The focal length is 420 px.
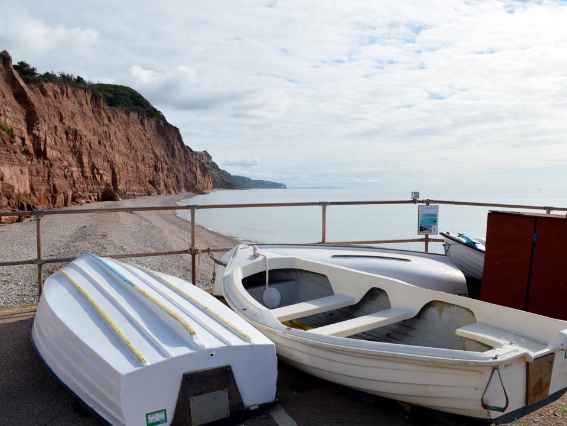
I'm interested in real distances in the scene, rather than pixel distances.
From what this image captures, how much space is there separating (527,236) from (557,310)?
0.77m

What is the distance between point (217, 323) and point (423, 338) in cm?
164

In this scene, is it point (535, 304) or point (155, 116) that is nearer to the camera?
point (535, 304)

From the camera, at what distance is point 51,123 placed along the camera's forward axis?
28.5m

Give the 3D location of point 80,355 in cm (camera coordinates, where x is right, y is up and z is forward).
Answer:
(-134, -94, 275)

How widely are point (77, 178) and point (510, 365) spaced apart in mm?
33226

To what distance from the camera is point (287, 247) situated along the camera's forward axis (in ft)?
18.3

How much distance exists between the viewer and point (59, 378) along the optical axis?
2899 mm

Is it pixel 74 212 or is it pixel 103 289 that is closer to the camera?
pixel 103 289

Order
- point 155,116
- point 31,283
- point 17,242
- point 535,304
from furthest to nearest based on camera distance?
point 155,116 > point 17,242 > point 31,283 > point 535,304

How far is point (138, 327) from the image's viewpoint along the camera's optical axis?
2904 mm

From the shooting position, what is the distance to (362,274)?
3945 mm

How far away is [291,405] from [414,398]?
86 cm

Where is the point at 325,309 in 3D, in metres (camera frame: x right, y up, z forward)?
(0.37, -0.86, 3.77)

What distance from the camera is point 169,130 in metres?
61.0

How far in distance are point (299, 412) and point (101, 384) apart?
128cm

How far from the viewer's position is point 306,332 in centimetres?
295

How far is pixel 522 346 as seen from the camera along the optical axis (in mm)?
2591

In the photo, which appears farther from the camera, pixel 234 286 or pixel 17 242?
pixel 17 242

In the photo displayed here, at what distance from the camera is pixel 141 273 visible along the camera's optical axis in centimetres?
420

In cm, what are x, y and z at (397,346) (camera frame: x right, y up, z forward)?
(69, -80, 253)

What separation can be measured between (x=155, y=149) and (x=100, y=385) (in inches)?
2122

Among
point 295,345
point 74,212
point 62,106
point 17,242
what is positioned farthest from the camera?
point 62,106
